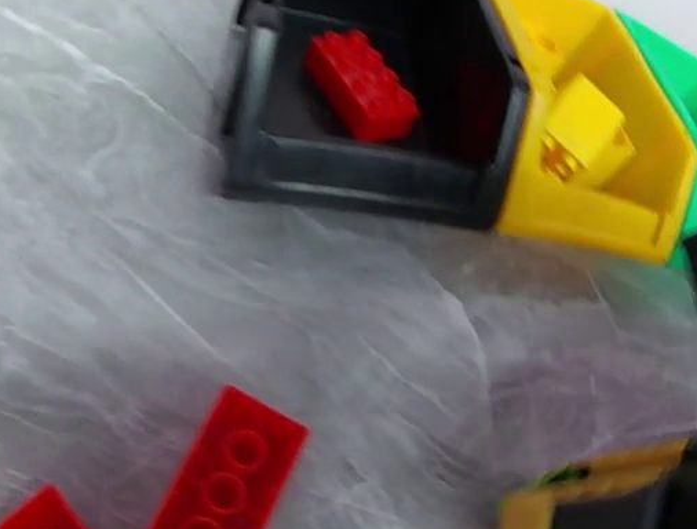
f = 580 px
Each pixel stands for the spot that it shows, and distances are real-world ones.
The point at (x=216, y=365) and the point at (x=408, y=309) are eighty-seven millimetres apart.
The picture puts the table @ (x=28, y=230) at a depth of two hundred eight millimetres.
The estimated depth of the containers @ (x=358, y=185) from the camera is two hundred thirty-one millimetres.
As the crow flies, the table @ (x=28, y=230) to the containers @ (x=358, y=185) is one hundred thirty-seven millimetres.
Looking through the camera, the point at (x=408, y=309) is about two hundred fifty millimetres away.
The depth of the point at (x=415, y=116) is two hundred eighty-eight millimetres.
